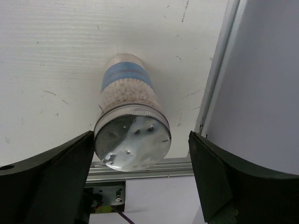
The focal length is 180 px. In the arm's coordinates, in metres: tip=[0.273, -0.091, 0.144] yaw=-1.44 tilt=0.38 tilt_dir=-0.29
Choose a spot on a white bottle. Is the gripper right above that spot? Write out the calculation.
White bottle: at (127, 100)
Where the gripper would land: (141, 135)
Error right in the image ≈ -0.010 m
Error up in the image ≈ 0.029 m
Image right, in the arm's axes = (cos(yaw), sin(yaw)) = (cos(-1.44), sin(-1.44)) = (0.130, -0.991)
Image up, in the arm's axes = (-sin(yaw), cos(yaw)) = (0.991, 0.130)
Move = error right × image right + error up × image up = -0.010 × (0.130, -0.991) + 0.029 × (0.991, 0.130) = (0.027, 0.014) m
Target = tip + move = (0.273, -0.091) + (0.027, 0.014) = (0.300, -0.077) m
Distance to move = √(0.027² + 0.014²) = 0.030 m
Lined up (within 0.02 m)? 0.030 ≥ 0.02, so no
